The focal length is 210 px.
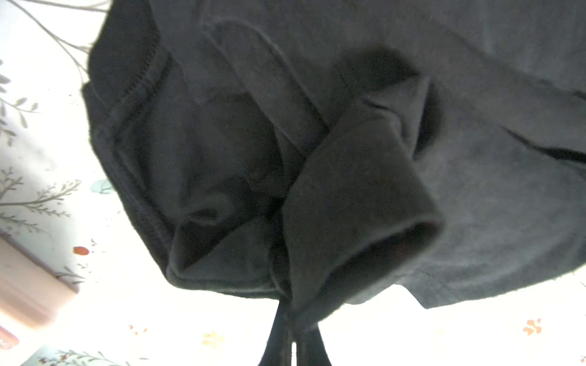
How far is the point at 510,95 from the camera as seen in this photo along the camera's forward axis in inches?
3.79

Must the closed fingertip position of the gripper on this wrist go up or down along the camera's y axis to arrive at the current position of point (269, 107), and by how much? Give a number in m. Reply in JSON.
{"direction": "up", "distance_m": 0.081}

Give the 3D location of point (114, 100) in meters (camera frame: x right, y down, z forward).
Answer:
(-0.082, -0.036, 0.095)

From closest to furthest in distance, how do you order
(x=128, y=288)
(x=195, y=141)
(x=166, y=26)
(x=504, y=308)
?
(x=166, y=26) < (x=195, y=141) < (x=128, y=288) < (x=504, y=308)

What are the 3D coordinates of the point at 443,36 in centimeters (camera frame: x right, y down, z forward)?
(6.7, -6.1, 9.1)

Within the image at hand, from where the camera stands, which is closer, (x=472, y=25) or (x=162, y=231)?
(x=472, y=25)

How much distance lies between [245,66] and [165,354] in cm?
18.1

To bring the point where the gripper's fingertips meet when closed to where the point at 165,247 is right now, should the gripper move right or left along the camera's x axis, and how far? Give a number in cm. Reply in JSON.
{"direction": "left", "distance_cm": 7.3}

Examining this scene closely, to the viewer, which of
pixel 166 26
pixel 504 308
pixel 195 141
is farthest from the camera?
pixel 504 308

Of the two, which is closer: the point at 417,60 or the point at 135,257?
the point at 417,60

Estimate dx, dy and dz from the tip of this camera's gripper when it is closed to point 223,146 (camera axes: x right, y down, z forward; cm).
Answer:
(-3.5, -6.8, 1.3)

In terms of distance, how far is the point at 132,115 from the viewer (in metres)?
0.099

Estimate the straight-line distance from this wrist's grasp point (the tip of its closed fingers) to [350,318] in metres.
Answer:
0.078

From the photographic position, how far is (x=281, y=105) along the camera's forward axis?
8.8 centimetres

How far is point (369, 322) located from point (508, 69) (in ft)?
0.527

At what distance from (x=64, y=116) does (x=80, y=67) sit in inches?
0.96

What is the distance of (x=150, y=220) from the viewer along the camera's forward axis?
4.45 inches

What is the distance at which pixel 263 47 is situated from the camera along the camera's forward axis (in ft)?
0.261

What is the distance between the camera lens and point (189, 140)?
106 millimetres

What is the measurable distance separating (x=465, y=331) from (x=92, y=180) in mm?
269

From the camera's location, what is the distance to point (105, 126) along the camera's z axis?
0.095 m

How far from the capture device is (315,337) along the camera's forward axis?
66 mm

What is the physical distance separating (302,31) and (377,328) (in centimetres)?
18.0

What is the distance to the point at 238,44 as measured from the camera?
8.0 cm

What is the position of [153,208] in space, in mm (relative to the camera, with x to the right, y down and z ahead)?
(-77, 13, 114)

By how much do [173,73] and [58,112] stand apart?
63mm

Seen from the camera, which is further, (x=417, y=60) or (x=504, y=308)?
(x=504, y=308)
